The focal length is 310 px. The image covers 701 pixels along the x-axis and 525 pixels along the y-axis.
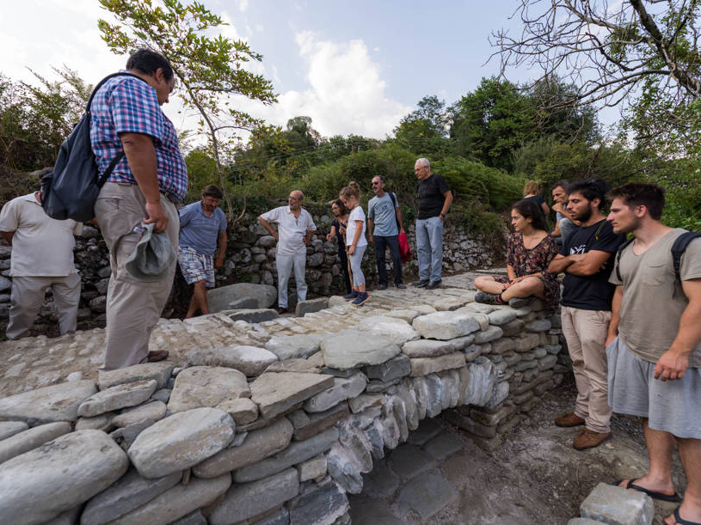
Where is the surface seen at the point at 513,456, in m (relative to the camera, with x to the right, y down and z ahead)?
(1.50, 1.79, 2.77)

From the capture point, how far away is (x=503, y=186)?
942 centimetres

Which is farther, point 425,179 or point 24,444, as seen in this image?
point 425,179

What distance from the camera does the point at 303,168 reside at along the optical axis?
9190 mm

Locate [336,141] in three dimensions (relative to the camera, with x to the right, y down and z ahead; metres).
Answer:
(-0.62, -5.70, 14.42)

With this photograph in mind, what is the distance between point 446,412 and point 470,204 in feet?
22.1

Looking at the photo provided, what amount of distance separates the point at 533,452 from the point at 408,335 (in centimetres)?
169

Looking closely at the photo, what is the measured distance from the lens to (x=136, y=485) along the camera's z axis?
1.22 meters

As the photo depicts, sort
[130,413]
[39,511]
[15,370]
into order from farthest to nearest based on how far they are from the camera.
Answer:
[15,370]
[130,413]
[39,511]

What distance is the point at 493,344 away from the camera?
2.78 m

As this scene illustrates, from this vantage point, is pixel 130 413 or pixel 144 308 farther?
pixel 144 308

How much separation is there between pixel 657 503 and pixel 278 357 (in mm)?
2707

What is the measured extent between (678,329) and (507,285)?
1.36 meters

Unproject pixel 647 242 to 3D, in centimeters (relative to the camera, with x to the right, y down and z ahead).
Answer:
(187, -13, 187)

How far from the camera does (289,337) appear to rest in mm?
2402

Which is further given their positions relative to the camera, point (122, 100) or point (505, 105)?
point (505, 105)

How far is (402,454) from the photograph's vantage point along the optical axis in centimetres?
281

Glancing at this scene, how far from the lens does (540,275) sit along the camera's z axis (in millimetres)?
2827

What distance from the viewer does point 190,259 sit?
4.11m

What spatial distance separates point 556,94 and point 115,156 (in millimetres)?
5743

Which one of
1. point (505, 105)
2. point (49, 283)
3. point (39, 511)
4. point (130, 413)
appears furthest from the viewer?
point (505, 105)

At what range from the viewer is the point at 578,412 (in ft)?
9.43

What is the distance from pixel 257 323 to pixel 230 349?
4.55ft
